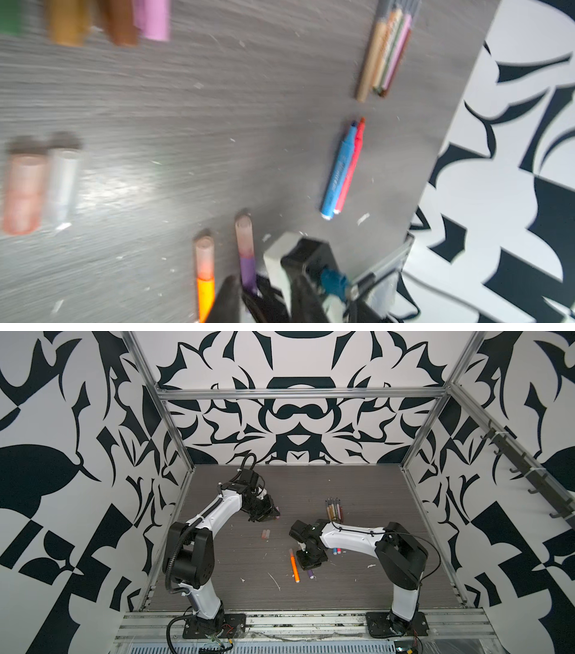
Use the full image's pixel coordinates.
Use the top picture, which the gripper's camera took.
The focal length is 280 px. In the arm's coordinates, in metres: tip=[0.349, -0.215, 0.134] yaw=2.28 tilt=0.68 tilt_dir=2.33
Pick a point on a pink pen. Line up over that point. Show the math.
Pink pen: pixel (352, 168)
Going straight down, the gripper lands at: (142, 154)
Gap right in the image ≈ 0.236 m
Gap up in the image ≈ -0.093 m
Image right, in the arm's axes = (cos(yaw), sin(yaw)) = (cos(2.28), sin(2.28)) = (-0.651, 0.759)
Image up, in the arm's axes = (-sin(yaw), cos(yaw)) = (-0.759, -0.651)
Move = gap right × image right + gap up × image up = 0.236 × (-0.651, 0.759) + (-0.093) × (-0.759, -0.651) = (-0.083, 0.240) m
Target = tip + move = (0.349, -0.215) + (-0.083, 0.240) = (0.266, 0.025) m
Distance to move = √((-0.083)² + 0.240²) = 0.254 m
Already lined up (within 0.02 m)? 0.254 ≥ 0.02, so no
